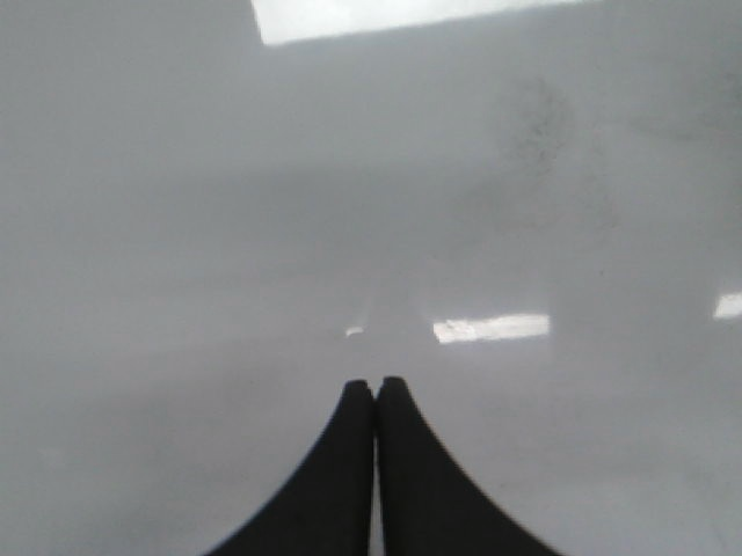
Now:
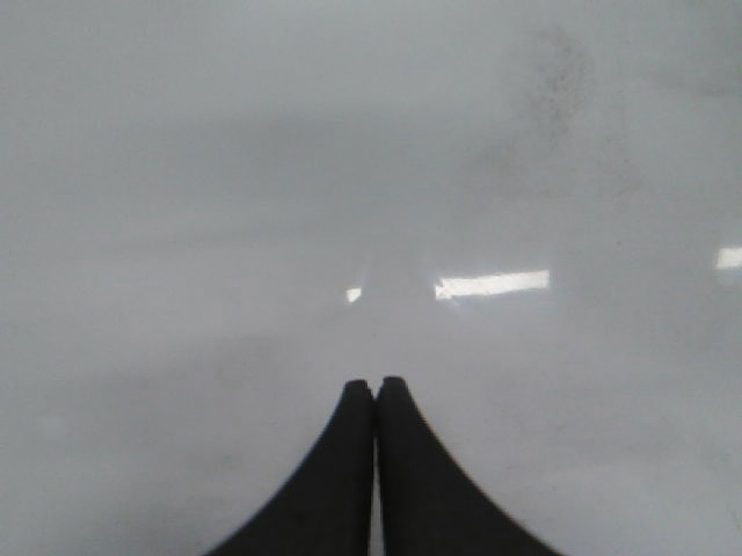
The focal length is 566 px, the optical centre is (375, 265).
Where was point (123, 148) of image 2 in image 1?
[142, 189]
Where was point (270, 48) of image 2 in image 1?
[279, 98]
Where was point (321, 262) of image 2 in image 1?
[325, 293]
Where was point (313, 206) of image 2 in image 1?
[317, 241]
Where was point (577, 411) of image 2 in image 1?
[569, 436]
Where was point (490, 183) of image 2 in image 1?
[482, 219]
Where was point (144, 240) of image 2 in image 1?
[159, 273]
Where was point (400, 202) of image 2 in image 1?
[398, 237]
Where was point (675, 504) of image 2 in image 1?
[666, 527]
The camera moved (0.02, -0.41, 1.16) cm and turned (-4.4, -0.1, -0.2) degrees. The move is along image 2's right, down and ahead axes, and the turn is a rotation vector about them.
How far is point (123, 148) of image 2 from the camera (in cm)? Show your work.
Match in image 1: (142, 189)
Lens distortion: small
Without the rotation = (142, 189) rotated by (4.4, 0.1, 0.2) degrees = (140, 143)
Disparity in x = 140 − 123 = 17 px
Pixels from centre = 140 − 375 = -235 px
Depth = (focal length × move right − pixels from centre × move ahead) ÷ disparity = (566 × 0.02 − (-235) × 1.16) ÷ 17 = (11.32 − (-272.6)) ÷ 17 = 283.92 ÷ 17 = 16.7 cm
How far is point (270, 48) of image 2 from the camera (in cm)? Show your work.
Match in image 1: (279, 98)
Lens distortion: small
Without the rotation = (279, 98) rotated by (4.4, 0.1, 0.2) degrees = (278, 49)
Disparity in x = 278 − 270 = 8 px, too small to triangulate
Depth by eye ≈ 17.3 cm
